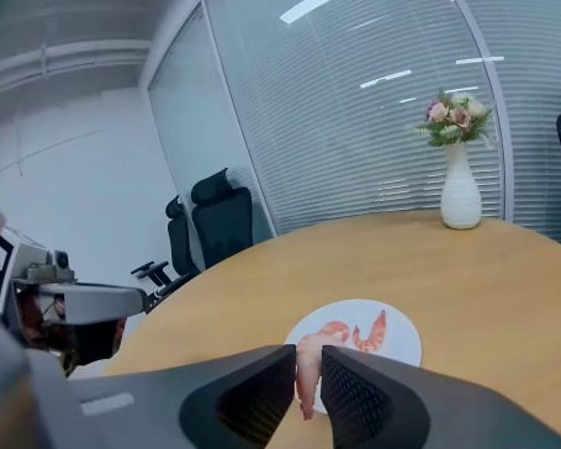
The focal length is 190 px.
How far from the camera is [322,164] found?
0.753 metres

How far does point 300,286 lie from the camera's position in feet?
1.076

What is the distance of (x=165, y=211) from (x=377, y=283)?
1908 millimetres

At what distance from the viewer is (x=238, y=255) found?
681 mm

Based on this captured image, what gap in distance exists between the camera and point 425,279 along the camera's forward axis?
0.217m

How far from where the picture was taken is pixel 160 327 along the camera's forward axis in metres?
0.346

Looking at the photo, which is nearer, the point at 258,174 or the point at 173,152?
the point at 258,174

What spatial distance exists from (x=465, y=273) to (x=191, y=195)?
1350 mm

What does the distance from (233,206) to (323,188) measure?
531 mm

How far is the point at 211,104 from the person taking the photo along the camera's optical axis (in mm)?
1045

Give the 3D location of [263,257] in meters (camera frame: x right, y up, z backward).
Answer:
(-0.054, -0.099, -0.569)

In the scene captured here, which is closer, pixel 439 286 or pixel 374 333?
pixel 374 333

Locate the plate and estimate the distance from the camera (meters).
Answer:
[400, 341], 0.138 meters

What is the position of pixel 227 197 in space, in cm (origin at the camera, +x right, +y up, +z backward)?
(-30.8, 15.7, -109.5)

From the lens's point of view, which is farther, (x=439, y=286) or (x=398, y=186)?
(x=398, y=186)

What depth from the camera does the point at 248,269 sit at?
0.508 m

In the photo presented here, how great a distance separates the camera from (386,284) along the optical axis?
0.803 ft

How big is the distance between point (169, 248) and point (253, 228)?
3.692ft
